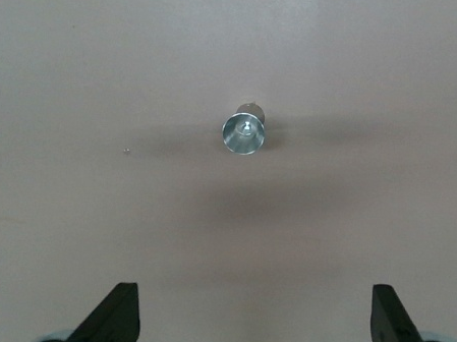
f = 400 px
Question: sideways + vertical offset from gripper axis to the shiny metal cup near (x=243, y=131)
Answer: left: 3.4 centimeters and up: 4.8 centimeters

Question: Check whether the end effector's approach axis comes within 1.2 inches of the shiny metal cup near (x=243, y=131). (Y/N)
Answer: N

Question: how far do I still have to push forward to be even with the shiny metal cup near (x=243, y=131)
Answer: 28.7 centimeters

